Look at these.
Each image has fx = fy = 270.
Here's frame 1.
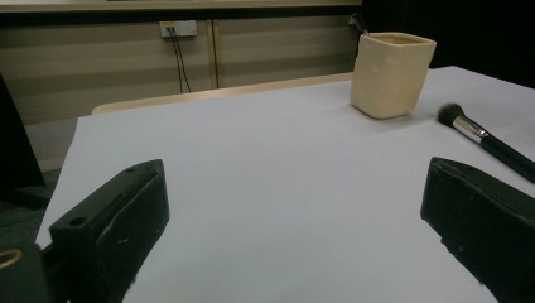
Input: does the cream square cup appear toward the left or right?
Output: Right.
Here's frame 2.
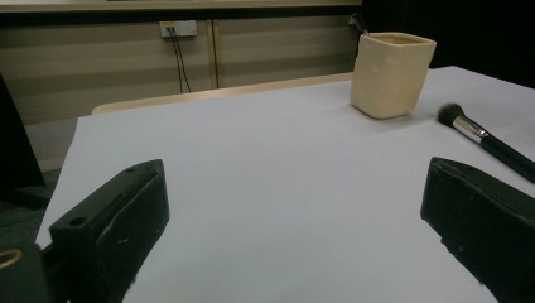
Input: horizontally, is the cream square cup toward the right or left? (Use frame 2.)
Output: Right.
